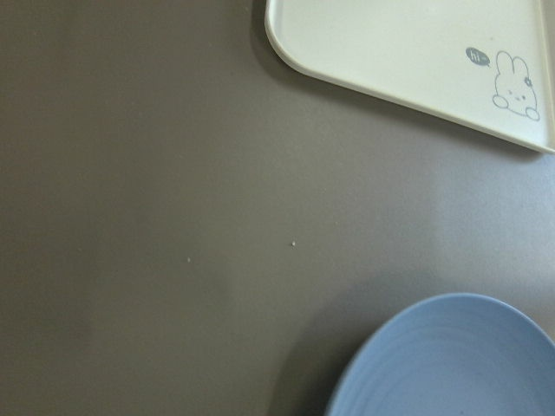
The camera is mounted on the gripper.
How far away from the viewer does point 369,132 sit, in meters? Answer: Somewhere near 0.299 m.
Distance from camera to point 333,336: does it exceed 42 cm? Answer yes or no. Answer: no
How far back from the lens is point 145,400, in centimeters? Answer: It's roughly 20.6 cm from the lens.
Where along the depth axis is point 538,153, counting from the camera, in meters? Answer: Somewhere near 0.367 m.
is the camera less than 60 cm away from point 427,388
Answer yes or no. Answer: yes
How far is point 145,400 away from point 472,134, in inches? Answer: Approximately 12.3 in.
